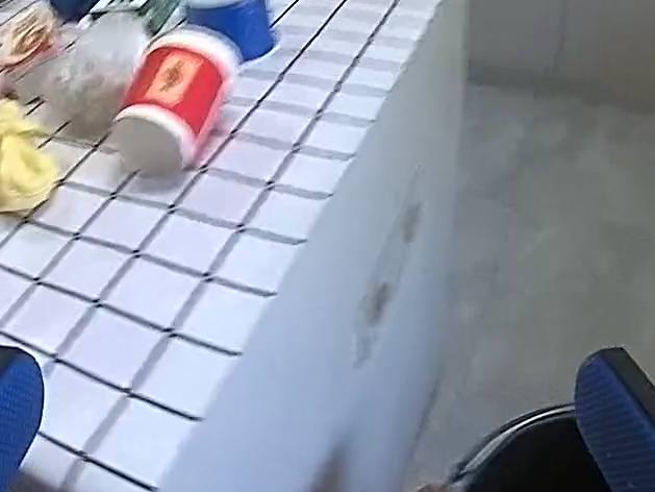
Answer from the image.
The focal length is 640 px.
In photo terms, if a rope tied to the red paper cup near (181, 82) is pulled leftwards, does the red paper cup move away from the centre or toward the centre?
(A) away from the centre
(B) toward the centre
=> A
In a horizontally flipped print of this photo, which half, left or right, should you tell a friend to check for the red paper cup?
(A) right
(B) left
=> A
